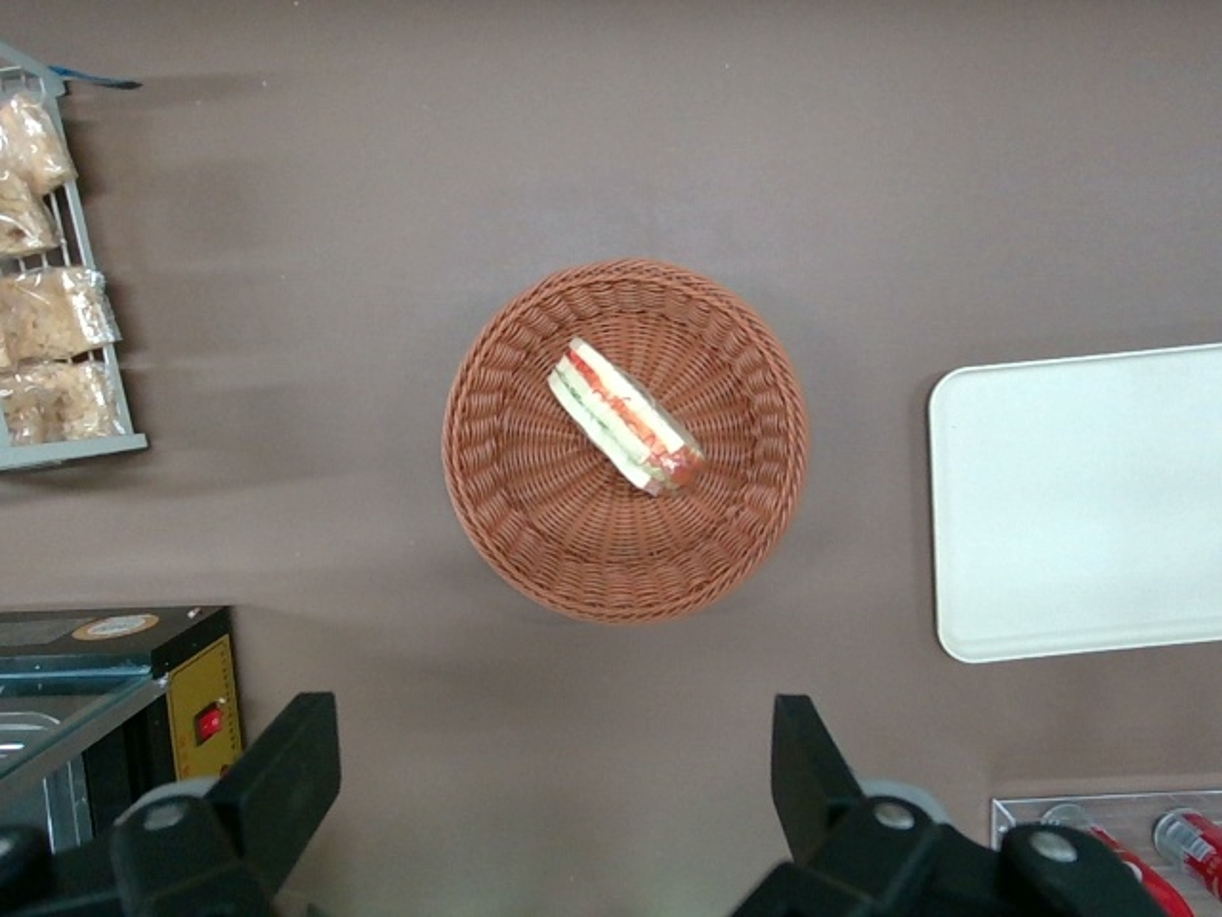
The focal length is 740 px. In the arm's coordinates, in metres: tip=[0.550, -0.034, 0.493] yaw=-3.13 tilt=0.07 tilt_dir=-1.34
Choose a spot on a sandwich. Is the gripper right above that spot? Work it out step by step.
Sandwich: at (627, 417)
Where the gripper would land: (608, 475)
Gap right in the image ≈ 0.017 m
Gap up in the image ≈ 0.053 m
Image right, in the arm's axes = (cos(yaw), sin(yaw)) = (cos(-3.13), sin(-3.13)) = (-1.000, -0.012)
Image up, in the arm's axes = (-sin(yaw), cos(yaw)) = (0.012, -1.000)
Move = gap right × image right + gap up × image up = 0.017 × (-1.000, -0.012) + 0.053 × (0.012, -1.000) = (-0.016, -0.053) m
Target = tip + move = (0.550, -0.034) + (-0.016, -0.053) = (0.534, -0.087) m
Length of the move = √((-0.016)² + (-0.053)²) = 0.055 m
Lined up (within 0.02 m)? 0.055 ≥ 0.02, so no
